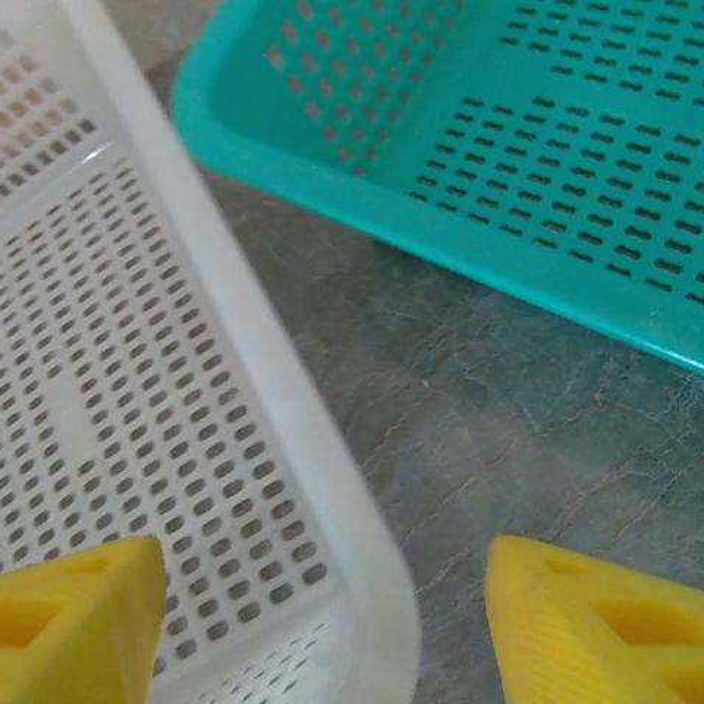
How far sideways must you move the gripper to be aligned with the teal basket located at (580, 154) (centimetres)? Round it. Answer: Right by 11 cm.
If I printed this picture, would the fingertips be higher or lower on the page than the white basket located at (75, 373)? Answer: Lower.
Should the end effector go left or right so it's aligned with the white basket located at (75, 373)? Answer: Left.
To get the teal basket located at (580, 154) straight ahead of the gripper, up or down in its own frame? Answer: Up.
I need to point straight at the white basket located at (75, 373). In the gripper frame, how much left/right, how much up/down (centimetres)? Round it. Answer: Left by 13 cm, down by 7 cm.
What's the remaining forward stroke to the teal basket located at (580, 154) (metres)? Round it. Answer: 0.19 m.
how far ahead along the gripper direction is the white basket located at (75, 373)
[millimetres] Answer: 189 mm.
